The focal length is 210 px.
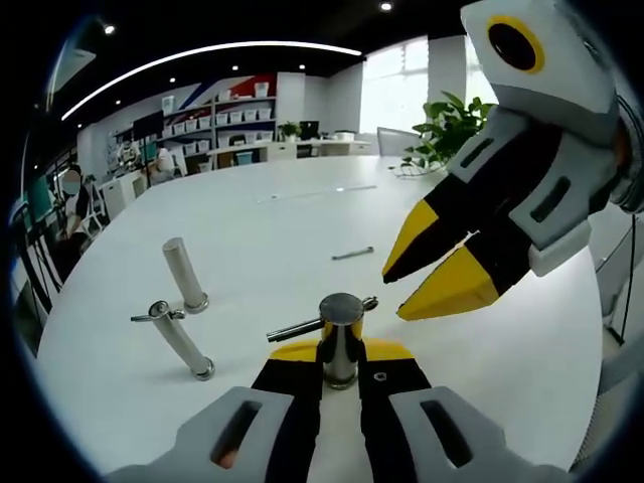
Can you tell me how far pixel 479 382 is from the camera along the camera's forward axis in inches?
3.99

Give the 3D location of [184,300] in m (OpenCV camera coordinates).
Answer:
(-0.133, 0.048, 0.150)

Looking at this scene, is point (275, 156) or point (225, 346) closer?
point (225, 346)

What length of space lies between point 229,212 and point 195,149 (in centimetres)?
495.7

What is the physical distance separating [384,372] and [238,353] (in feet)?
0.355

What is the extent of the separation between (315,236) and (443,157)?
0.600m

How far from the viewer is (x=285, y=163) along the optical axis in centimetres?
83.7

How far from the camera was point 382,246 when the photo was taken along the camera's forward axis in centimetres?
26.4

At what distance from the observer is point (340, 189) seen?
1.579 ft

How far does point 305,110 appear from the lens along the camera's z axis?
4.575 meters

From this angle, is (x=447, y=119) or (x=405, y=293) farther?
(x=447, y=119)

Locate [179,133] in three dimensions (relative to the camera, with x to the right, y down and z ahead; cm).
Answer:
(-349.2, -253.8, 333.8)

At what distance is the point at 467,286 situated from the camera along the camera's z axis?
0.071 metres

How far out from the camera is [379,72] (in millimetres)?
2950

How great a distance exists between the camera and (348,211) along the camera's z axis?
362 mm

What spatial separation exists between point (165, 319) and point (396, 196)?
0.465 m

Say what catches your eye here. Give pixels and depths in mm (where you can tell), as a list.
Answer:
- loose cotter pin [352,255]: 244 mm
- inserted cotter pin [303,326]

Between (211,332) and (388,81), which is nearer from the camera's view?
(211,332)
